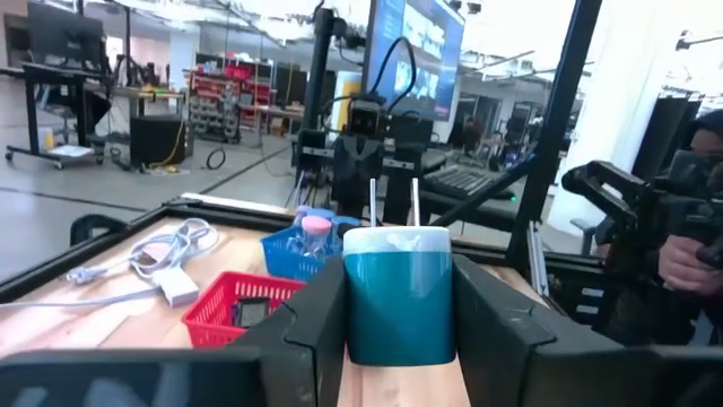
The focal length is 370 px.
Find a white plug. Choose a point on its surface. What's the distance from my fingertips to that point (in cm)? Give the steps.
Where the fingertips would meet: at (398, 271), depth: about 11.0 cm
White plug: at (172, 278), depth: about 48.8 cm
Forward = object depth - fingertip depth = 48.8 - 11.0 = 37.8 cm
Right of the fingertips: about -26.8 cm
Down from the fingertips: about 7.7 cm
Total distance = sqrt(forward^2 + right^2 + down^2) = sqrt(37.8^2 + (-26.8)^2 + 7.7^2) = 47.0 cm
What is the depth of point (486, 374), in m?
0.075
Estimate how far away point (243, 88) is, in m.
4.946
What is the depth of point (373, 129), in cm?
56.3
